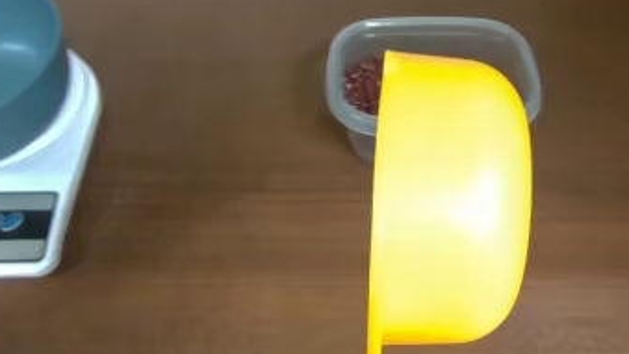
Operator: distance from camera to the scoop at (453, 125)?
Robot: 0.108 m
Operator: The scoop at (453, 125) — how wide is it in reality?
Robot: 0.027 m
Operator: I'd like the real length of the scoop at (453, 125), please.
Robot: 0.054 m
